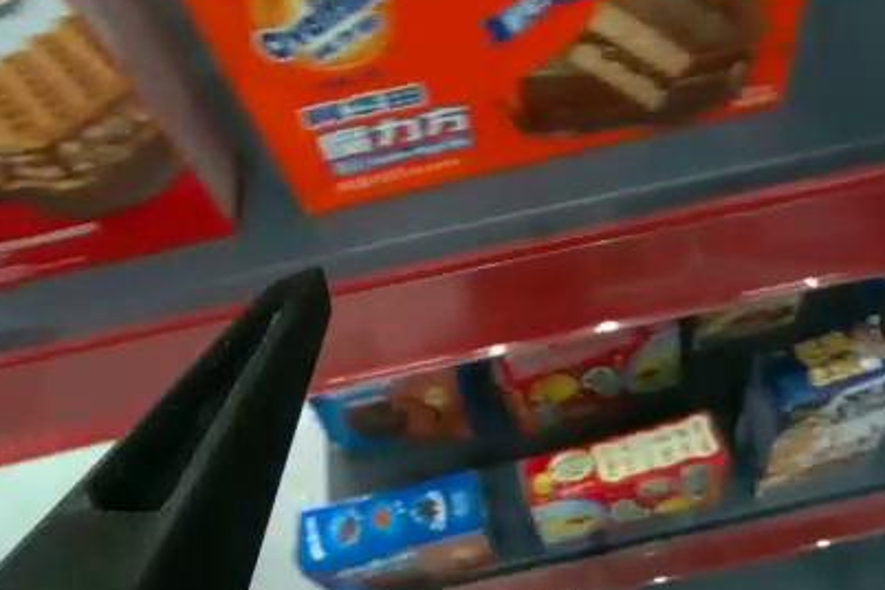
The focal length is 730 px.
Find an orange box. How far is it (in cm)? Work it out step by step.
Pixel: (439, 60)
Opposite edges: (225, 73), (784, 73)
Size in pixels = 784 - 225 = 559 px
Real size ≈ 17.5 cm
Depth = focal length * real size / size in pixels = 730 * 17.5 / 559 = 22.9 cm
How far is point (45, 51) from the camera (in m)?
0.187
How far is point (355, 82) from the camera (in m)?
0.213
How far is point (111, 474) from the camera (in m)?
0.083
